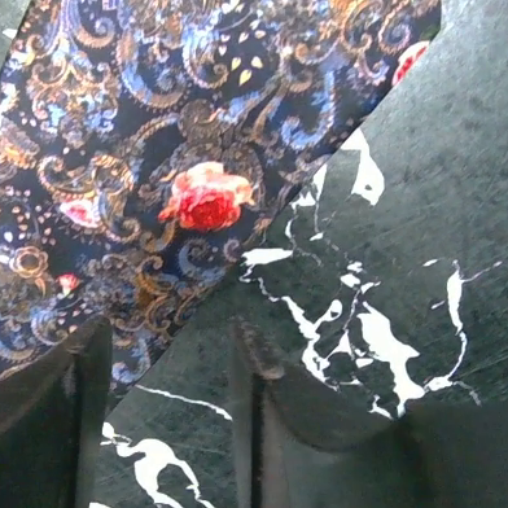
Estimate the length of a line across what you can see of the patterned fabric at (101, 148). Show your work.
Real span ~ 7.4 cm
Endpoints: (5, 65), (233, 263)
Apparent span = sqrt((233 - 5)**2 + (263 - 65)**2) = 302 px
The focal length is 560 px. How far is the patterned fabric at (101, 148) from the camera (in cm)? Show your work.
Depth = focal length * real span / apparent span = 560 * 7.4 / 302 = 13.7 cm
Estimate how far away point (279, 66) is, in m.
0.127
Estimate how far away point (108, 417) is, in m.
0.183
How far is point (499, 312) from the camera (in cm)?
15.9
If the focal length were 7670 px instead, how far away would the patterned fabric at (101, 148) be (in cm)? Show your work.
Depth = focal length * real span / apparent span = 7670 * 7.4 / 302 = 187.9 cm
